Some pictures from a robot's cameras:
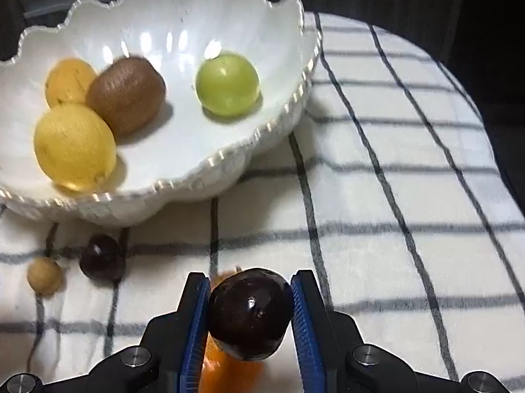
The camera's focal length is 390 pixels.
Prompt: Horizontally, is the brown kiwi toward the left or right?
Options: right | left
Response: left

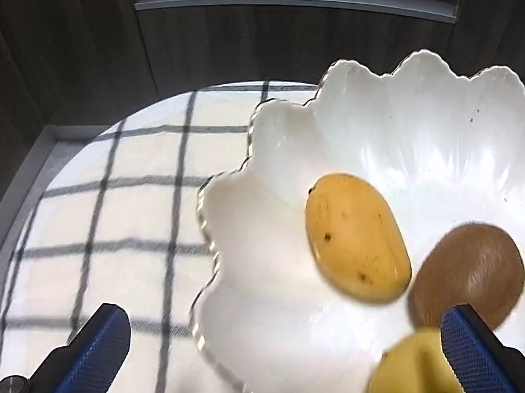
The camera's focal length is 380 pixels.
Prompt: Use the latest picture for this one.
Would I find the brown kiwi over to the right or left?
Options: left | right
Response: right

